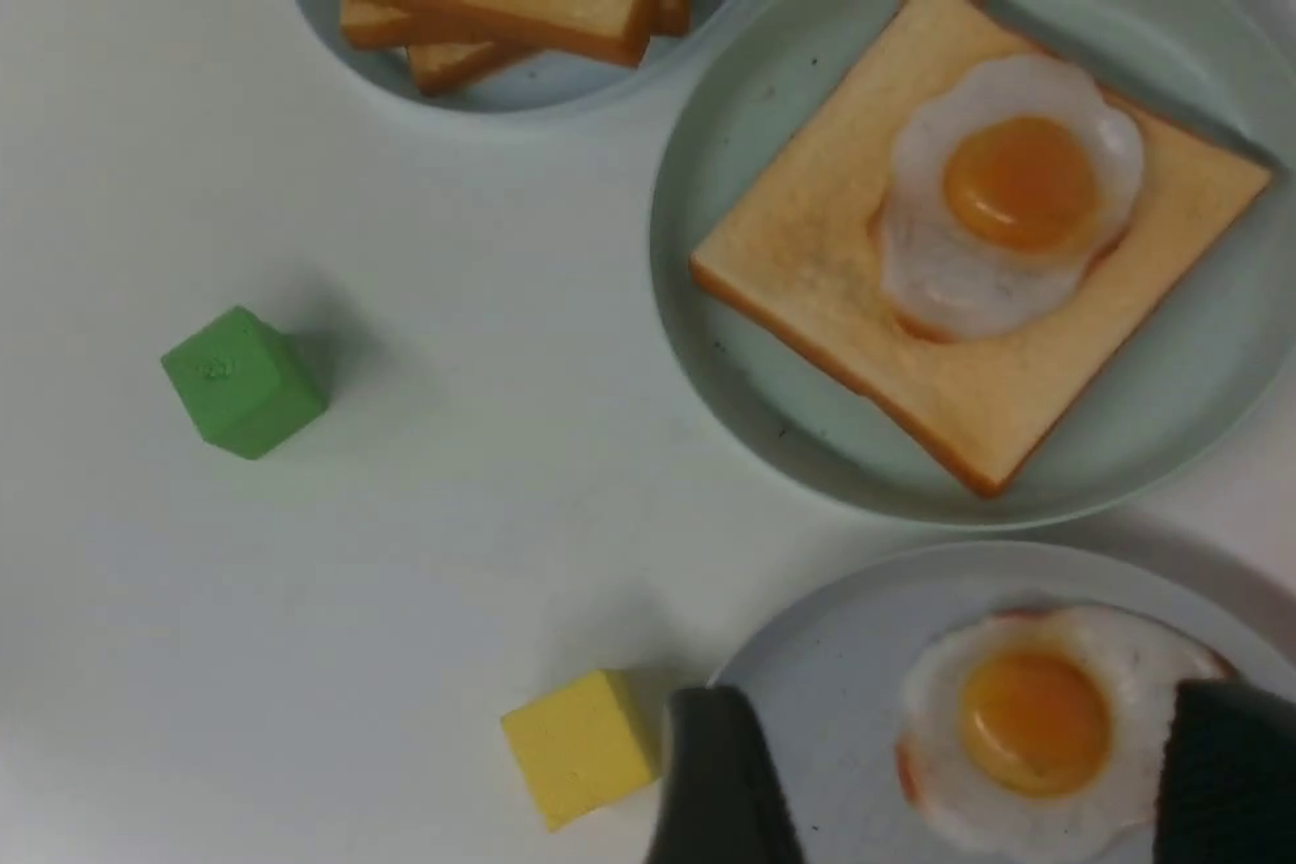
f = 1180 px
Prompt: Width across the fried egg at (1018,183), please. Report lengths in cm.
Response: 9 centimeters.

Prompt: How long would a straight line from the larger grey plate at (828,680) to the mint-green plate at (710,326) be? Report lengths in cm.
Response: 12 centimeters.

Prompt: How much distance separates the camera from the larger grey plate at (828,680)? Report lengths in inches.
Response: 14 inches.

